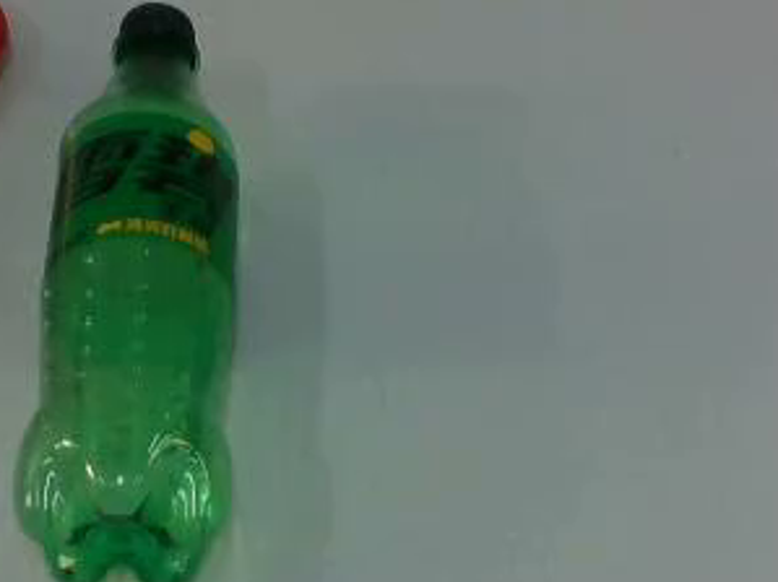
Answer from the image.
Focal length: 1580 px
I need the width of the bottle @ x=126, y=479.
59 mm
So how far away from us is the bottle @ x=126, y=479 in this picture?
440 mm
